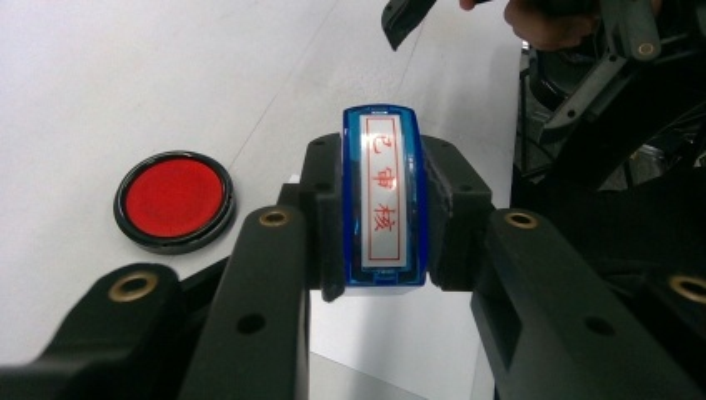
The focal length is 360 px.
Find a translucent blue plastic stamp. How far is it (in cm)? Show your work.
Pixel: (383, 159)
Endpoints: (383, 105), (386, 285)
Span in pixels = sqrt((386 - 383)**2 + (285 - 105)**2) = 180 px
True span ~ 5.3 cm
Distance from the camera = focal length * true span / span in pixels = 360 * 5.3 / 180 = 10.6 cm
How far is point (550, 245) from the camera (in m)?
0.071
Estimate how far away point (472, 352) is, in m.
0.205
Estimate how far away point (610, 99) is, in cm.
14.7
